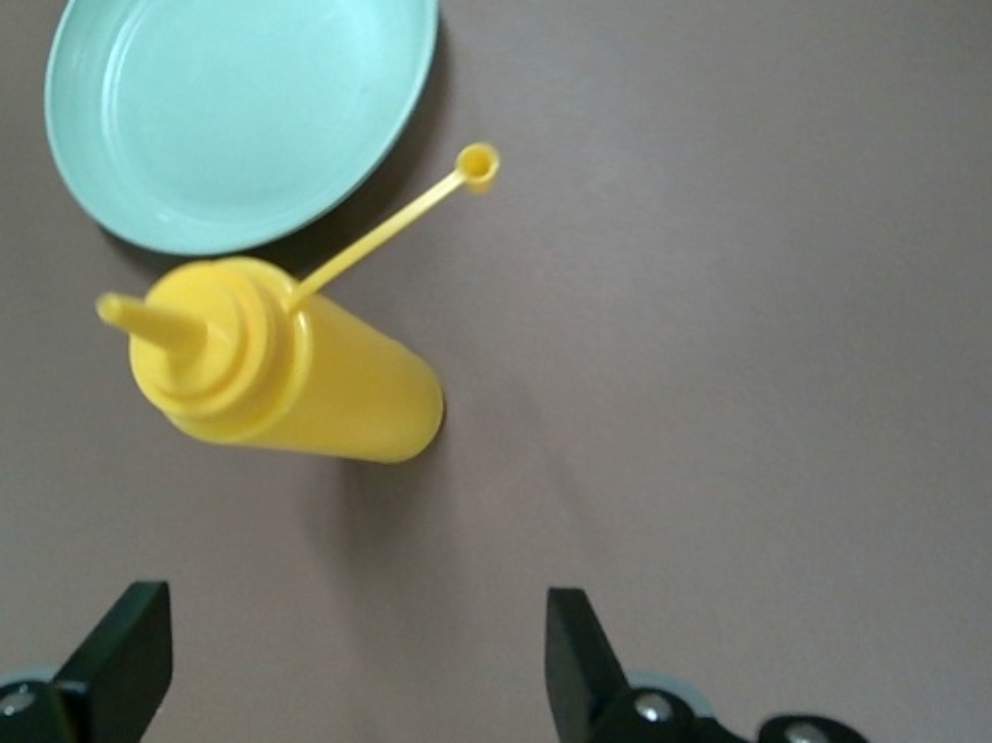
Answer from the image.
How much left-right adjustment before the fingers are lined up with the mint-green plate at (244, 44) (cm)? 7.1 centimetres left
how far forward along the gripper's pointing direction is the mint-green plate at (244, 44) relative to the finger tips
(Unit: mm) 233 millimetres
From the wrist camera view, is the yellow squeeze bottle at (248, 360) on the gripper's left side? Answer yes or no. yes
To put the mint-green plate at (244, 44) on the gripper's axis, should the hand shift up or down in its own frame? up
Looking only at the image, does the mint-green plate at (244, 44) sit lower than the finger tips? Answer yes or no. no
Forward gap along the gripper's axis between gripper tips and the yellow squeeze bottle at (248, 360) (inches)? 0.7 inches
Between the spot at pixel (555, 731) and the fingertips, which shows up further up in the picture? the fingertips
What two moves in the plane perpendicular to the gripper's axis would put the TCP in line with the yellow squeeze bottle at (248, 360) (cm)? 2.7 centimetres left / 5.2 centimetres up
